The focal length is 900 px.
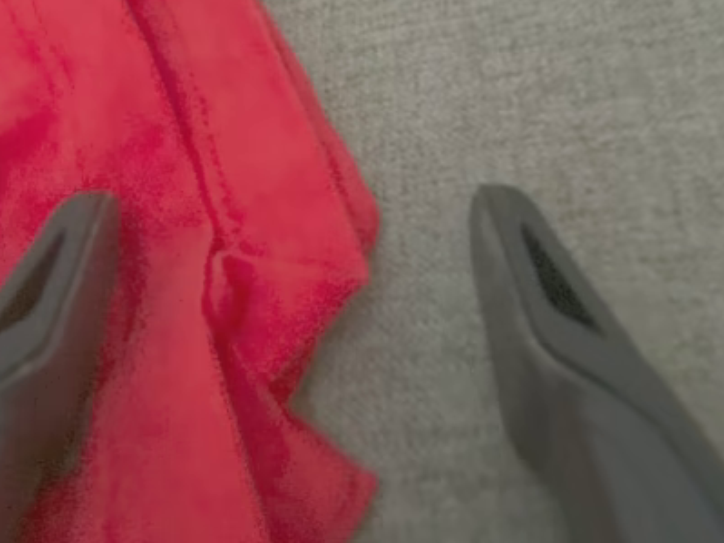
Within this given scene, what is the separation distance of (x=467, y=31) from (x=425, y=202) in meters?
0.03

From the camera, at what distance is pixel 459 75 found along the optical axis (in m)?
0.12

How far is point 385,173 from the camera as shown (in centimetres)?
11.8

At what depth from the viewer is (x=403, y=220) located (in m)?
0.11

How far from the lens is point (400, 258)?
11.3cm

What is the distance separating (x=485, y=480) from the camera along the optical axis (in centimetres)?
9.3

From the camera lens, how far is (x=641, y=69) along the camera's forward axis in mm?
117

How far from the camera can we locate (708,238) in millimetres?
101

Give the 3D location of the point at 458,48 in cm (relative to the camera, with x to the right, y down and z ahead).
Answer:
(1.4, -3.3, 12.8)

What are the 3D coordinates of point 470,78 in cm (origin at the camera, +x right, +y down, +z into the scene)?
(1.5, -2.7, 12.4)

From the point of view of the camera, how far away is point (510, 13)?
129mm

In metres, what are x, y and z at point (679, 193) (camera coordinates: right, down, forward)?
(0.037, -0.009, 0.105)

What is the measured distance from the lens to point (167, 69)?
0.429 feet
